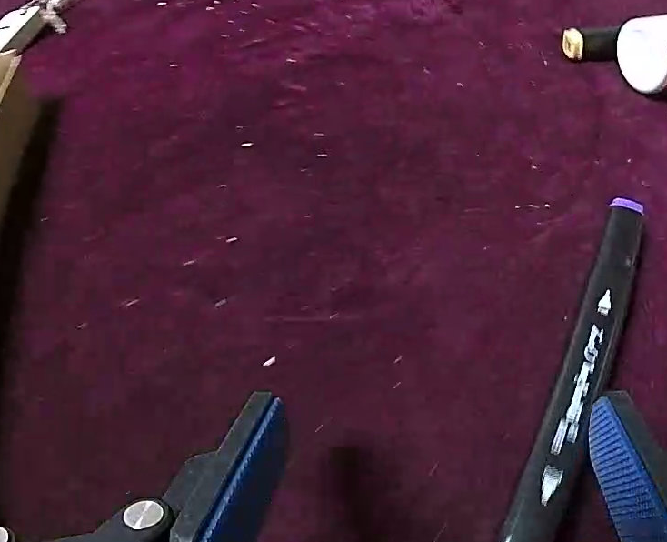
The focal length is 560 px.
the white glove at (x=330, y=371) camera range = Not visible
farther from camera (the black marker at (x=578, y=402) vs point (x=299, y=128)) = Point (x=299, y=128)
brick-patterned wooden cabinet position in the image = Not in this picture
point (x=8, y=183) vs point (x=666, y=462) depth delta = 15.2 cm
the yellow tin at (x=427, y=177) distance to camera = Not in the image
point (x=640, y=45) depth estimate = 20.1 cm
